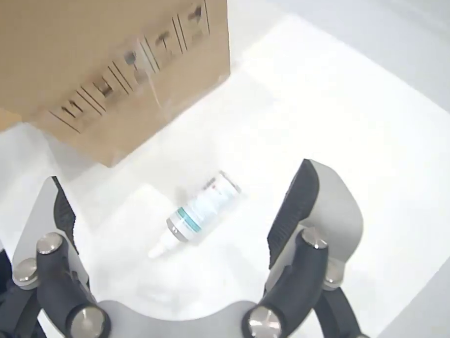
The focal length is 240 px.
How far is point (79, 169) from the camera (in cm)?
37.0
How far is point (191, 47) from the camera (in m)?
0.268
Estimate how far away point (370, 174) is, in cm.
29.0
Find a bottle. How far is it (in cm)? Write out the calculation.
Position in the image: (187, 223)
Edges: (150, 257), (234, 183)
Size in the image = √((234 − 150)² + (257 − 183)²) = 112 px
Physical size ≈ 13.5 cm
Depth = focal length × physical size ÷ size in the image = 240 × 13.5 ÷ 112 = 28.9 cm
